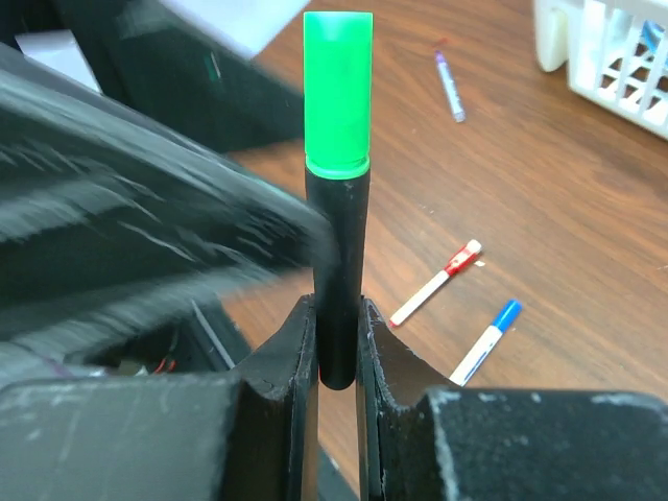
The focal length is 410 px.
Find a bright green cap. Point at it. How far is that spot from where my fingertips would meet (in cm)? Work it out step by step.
Where the fingertips would meet: at (338, 306), depth ≈ 14.9 cm
Bright green cap: at (337, 37), depth ≈ 8.3 cm
Ahead = object depth − fingertip depth = 8.3 − 14.9 = -6.6 cm
Right of the fingertips ≈ 0.0 cm
Down from the fingertips ≈ -6.3 cm
Total distance = √(ahead² + right² + down²) = √((-6.6)² + 0.0² + (-6.3)²) = 9.1 cm
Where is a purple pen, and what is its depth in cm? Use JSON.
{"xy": [442, 65], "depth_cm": 47.2}
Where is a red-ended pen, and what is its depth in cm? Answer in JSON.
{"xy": [467, 255], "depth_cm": 38.5}
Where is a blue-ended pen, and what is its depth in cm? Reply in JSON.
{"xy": [508, 313], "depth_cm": 35.7}
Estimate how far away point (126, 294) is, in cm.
7.5
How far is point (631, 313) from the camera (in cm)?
33.0
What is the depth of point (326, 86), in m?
0.087
